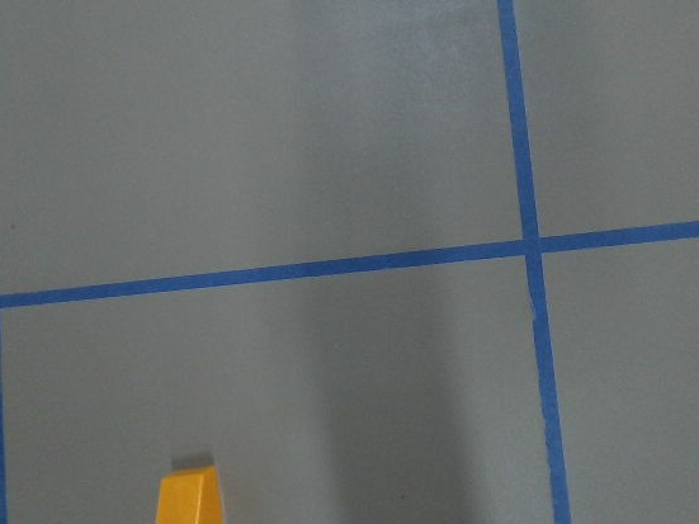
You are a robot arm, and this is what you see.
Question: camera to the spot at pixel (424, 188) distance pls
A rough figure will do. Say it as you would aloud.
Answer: Thirty-nine centimetres.

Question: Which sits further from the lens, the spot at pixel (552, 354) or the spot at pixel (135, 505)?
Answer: The spot at pixel (135, 505).

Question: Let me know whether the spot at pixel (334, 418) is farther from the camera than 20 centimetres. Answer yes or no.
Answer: Yes.

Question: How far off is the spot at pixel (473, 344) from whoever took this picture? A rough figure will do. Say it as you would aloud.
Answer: Thirty-eight centimetres.

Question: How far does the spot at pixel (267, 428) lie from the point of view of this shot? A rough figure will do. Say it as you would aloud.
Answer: Forty-one centimetres.

